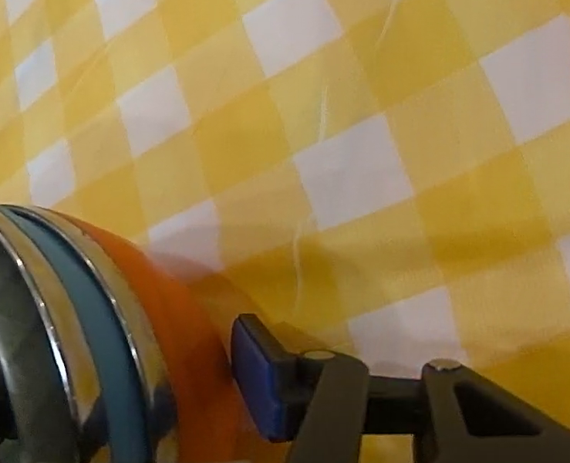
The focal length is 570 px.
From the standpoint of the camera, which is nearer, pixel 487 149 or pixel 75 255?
pixel 75 255

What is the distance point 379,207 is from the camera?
0.16 metres

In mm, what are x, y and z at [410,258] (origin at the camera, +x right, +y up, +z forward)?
(35, -7, 158)

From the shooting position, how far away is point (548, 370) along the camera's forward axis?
136 mm

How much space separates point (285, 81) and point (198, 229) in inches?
2.24

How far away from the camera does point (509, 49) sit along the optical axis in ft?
0.48

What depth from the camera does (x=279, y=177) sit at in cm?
18.0

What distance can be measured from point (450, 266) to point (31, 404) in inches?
4.29

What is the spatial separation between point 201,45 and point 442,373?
0.486 feet

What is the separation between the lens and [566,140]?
0.14 metres

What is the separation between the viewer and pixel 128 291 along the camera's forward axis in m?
0.11

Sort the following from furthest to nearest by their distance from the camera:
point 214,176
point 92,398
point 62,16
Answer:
1. point 62,16
2. point 214,176
3. point 92,398

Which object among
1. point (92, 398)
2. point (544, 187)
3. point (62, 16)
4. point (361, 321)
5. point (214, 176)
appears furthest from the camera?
point (62, 16)

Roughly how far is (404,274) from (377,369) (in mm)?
27

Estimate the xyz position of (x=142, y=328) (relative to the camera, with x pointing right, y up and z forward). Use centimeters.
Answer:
(-2.7, -1.9, 10.9)

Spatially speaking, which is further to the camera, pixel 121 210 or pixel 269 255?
pixel 121 210

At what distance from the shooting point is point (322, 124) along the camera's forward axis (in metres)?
0.17

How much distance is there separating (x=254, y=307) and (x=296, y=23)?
91 mm

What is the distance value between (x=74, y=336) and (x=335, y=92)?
0.362 ft

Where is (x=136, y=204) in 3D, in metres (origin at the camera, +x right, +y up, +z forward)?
(-0.055, 0.010, 0.209)

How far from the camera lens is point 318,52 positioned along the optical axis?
175mm

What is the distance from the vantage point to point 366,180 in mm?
165

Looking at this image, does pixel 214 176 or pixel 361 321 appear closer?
pixel 361 321
